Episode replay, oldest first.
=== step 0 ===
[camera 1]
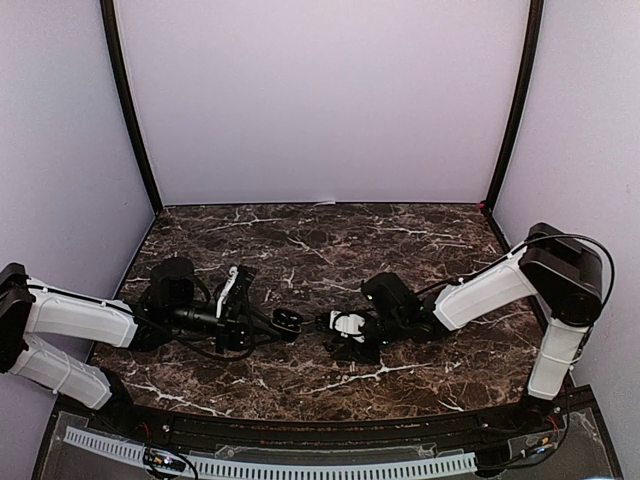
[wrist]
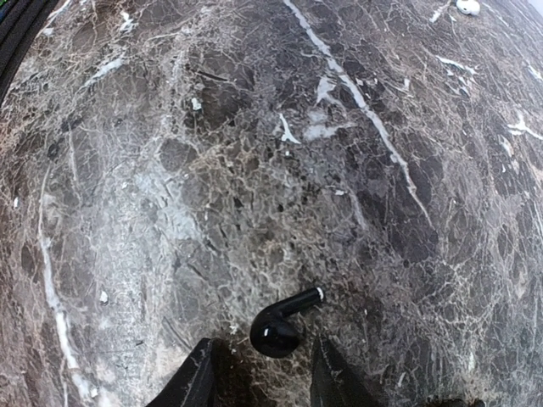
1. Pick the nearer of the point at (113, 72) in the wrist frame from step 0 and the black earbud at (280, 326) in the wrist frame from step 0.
the black earbud at (280, 326) in the wrist frame from step 0
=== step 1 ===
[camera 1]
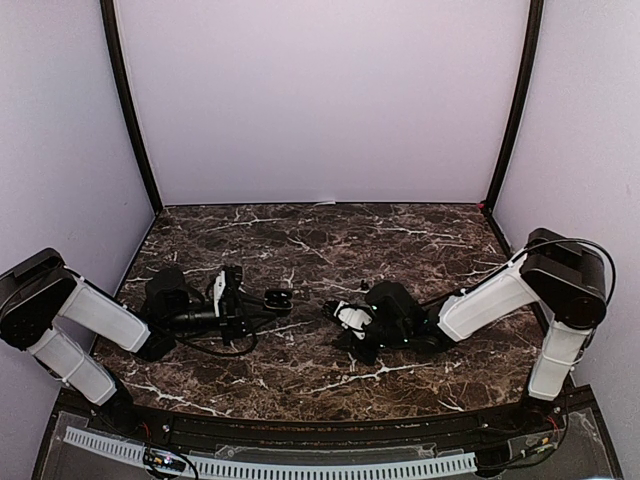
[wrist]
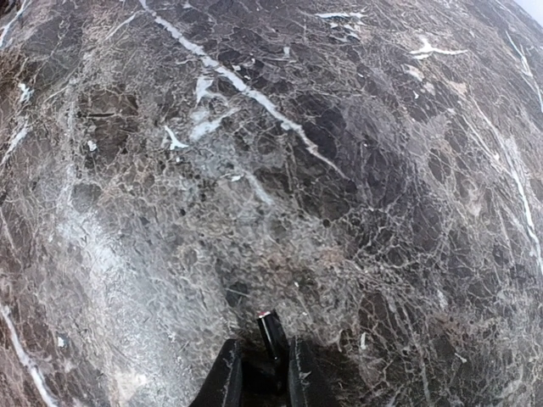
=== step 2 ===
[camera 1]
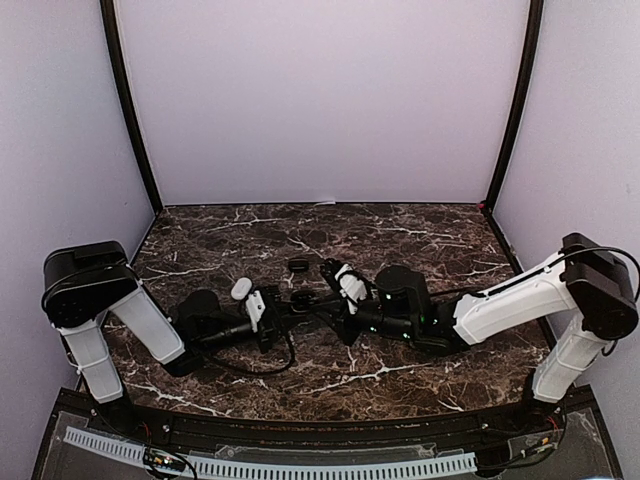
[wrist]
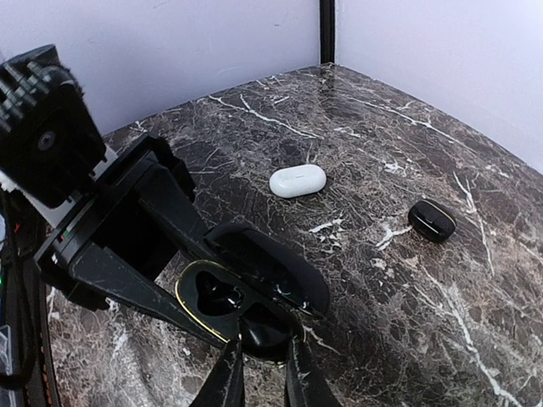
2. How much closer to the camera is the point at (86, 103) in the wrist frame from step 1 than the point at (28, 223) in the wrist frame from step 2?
18.8 cm
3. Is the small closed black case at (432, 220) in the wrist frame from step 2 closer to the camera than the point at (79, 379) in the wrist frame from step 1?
no
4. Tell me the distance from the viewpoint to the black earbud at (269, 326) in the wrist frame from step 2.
9.5 cm
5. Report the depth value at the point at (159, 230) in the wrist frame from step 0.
11.1 cm
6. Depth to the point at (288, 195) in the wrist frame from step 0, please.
12.0 cm
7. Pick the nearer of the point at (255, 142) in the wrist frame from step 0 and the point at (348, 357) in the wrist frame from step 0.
the point at (348, 357) in the wrist frame from step 0
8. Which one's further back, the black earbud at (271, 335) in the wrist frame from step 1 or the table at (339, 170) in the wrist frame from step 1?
the table
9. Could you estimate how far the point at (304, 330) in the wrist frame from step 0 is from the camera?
10.2 cm
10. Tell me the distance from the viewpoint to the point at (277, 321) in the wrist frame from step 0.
9.9 cm
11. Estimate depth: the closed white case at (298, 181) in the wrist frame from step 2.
32.7 cm
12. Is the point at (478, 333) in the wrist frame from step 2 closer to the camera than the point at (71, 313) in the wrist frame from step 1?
no
